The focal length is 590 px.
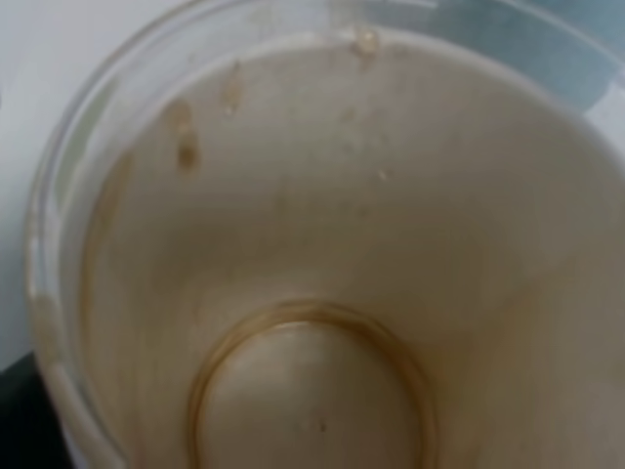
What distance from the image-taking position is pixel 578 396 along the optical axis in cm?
9.2

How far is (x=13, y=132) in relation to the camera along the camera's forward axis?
0.575ft

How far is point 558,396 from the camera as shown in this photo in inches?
3.84

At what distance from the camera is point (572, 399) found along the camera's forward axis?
0.093m

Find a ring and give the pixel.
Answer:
(312, 333)

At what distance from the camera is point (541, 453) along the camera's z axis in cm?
10.4

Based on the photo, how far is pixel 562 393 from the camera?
96mm
